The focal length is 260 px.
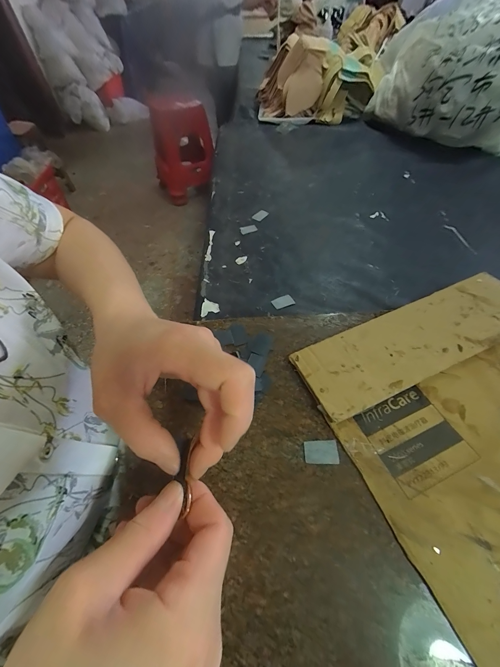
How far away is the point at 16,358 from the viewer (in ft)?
0.577

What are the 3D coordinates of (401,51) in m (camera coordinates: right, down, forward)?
(0.405, -0.756, 0.692)

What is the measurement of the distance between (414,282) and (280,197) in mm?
301

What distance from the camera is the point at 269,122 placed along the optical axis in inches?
30.01

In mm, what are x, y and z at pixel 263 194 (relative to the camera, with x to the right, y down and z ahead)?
(27, -283, 525)

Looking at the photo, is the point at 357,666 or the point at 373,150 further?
the point at 373,150

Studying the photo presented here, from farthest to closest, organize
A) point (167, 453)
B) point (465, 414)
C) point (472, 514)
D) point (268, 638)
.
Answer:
point (465, 414) > point (472, 514) > point (268, 638) > point (167, 453)

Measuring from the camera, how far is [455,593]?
17.3cm

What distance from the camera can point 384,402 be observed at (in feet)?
0.817

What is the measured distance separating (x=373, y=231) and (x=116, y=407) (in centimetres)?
46.7

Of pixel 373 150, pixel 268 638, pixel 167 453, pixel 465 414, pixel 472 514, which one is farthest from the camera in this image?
pixel 373 150

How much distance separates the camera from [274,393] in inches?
10.50

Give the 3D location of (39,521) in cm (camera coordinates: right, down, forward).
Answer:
(-14.0, 12.4, 17.1)

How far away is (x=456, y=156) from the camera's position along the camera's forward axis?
0.595m

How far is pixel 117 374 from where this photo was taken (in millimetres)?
149

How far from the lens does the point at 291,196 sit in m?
0.516

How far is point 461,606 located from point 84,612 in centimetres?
22.7

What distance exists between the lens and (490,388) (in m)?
0.251

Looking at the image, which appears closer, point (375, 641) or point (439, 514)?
point (375, 641)

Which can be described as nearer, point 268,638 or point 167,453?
point 167,453

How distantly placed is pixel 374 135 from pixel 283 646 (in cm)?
95.6

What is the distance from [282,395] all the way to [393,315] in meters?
0.162

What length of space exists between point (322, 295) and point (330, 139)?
22.48 inches
